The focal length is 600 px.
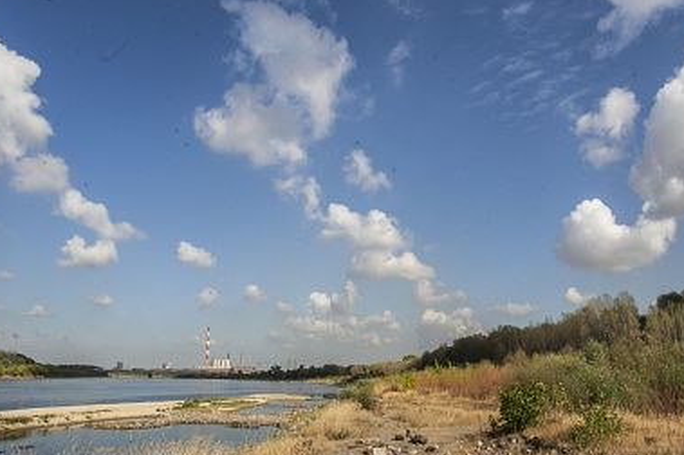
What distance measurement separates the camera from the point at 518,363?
41.0m

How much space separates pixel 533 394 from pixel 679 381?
7.13 meters

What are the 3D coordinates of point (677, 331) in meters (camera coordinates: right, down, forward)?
(24.12, 7.51, 41.99)

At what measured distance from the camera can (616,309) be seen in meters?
64.3

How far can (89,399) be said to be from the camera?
6649 centimetres

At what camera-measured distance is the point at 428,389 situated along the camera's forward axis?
52746mm

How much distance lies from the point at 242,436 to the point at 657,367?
2166 centimetres

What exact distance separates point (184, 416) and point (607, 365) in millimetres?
32332

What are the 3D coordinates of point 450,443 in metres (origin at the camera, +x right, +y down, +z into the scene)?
(3.30, 6.56, 17.74)

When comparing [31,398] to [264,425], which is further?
[31,398]

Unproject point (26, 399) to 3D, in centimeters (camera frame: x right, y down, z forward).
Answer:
(-3333, 1840, 6389)

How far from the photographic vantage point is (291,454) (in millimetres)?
17986

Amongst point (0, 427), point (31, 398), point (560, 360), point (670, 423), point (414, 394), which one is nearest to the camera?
point (670, 423)

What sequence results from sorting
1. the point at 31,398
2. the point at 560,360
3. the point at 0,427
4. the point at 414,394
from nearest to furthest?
the point at 560,360 → the point at 0,427 → the point at 414,394 → the point at 31,398

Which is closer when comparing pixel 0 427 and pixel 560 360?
pixel 560 360

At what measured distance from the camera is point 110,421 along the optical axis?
40.0 meters

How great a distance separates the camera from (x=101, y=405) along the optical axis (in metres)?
55.2

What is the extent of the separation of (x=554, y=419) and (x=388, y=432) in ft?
23.2

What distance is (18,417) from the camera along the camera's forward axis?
38.1 metres

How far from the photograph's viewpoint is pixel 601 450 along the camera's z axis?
12547 millimetres

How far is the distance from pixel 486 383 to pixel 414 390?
12397 mm

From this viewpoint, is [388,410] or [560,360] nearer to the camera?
[560,360]

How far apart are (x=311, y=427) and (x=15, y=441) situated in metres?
16.2
